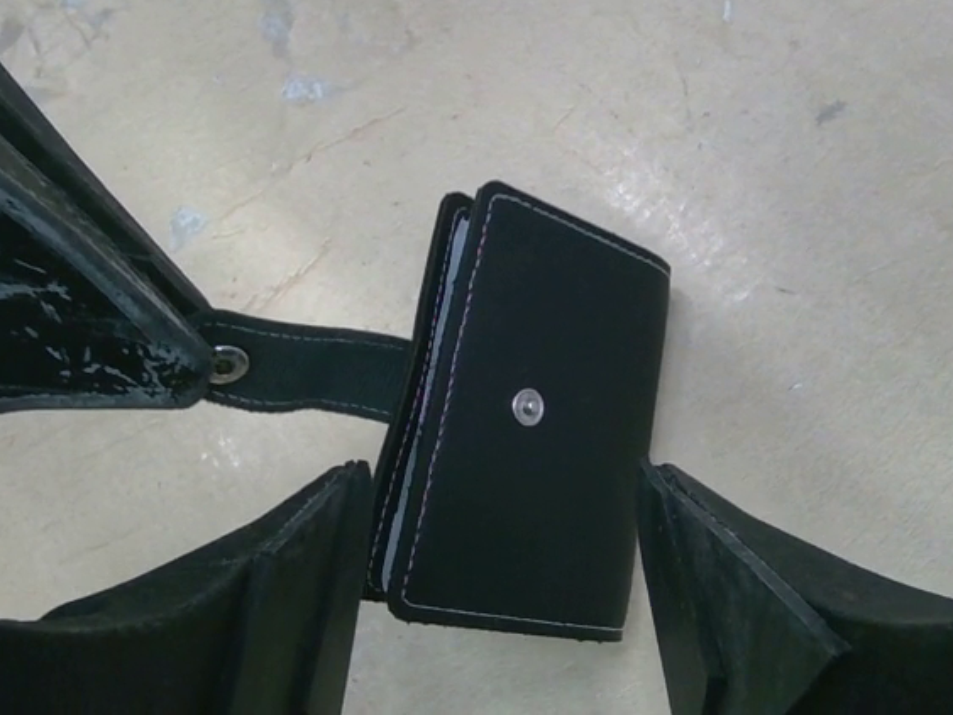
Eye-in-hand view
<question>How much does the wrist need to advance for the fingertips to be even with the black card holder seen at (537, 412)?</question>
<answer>About 35 mm, forward only.</answer>
